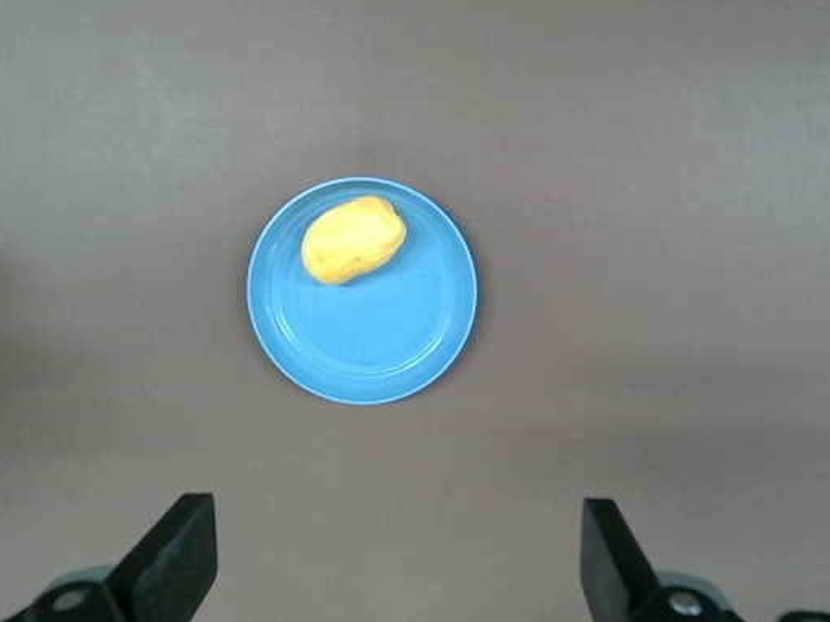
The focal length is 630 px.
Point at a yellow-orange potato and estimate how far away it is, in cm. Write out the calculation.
Location: (353, 239)
Endpoints: (303, 259), (401, 219)
Span in the image = √((401 - 303)² + (259 - 219)²) = 106 px
Real span ≈ 8.8 cm
Depth = focal length · real span / span in the image = 630 · 8.8 / 106 = 52.3 cm
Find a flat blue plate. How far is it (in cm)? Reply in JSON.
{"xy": [392, 347], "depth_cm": 56.2}
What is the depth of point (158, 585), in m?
0.12
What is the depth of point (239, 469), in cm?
57.8
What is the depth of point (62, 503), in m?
0.58
